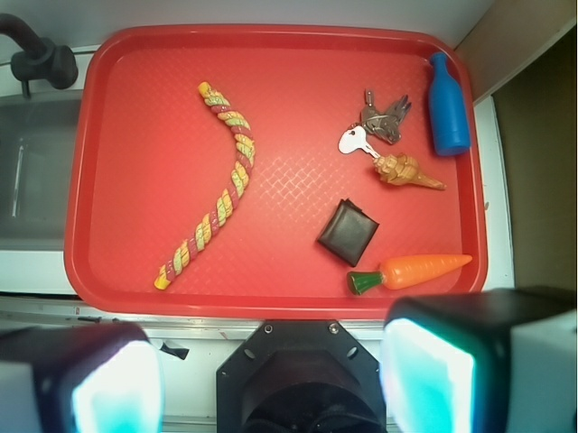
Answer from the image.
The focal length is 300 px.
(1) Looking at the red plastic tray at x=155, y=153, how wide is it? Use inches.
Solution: 16.1in
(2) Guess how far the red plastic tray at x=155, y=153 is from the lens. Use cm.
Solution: 30.2cm
